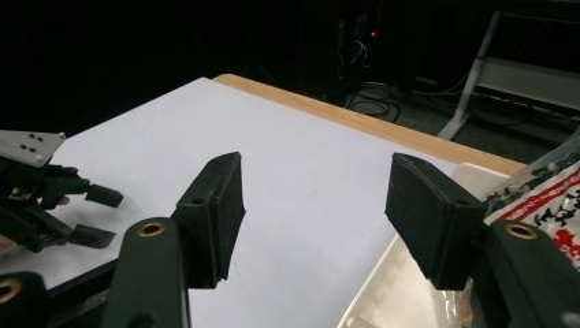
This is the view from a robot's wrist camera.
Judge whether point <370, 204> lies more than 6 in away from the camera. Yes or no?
Yes
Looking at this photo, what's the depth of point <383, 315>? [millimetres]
280 mm or so.
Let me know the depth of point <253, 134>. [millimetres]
530 mm or so.
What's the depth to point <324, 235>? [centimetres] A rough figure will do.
Maybe 36 cm.
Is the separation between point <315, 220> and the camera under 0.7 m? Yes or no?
Yes
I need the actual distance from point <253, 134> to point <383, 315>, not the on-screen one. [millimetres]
It's about 352 mm.
